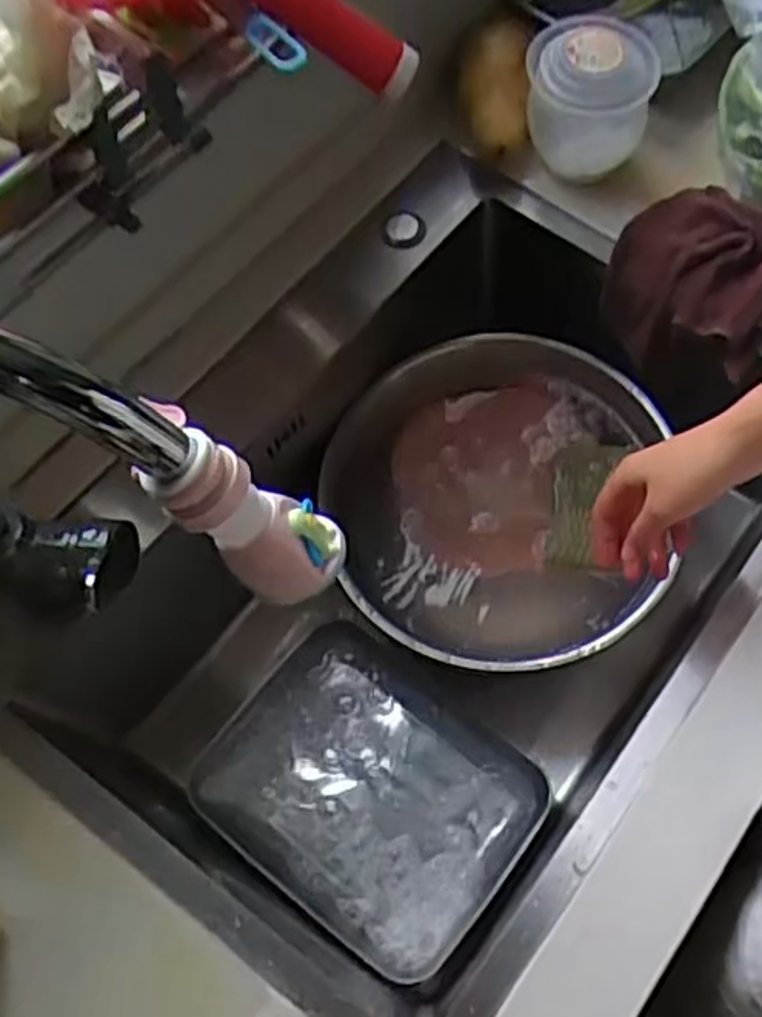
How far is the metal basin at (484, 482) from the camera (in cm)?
86.4
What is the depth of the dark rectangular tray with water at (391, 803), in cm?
80.1
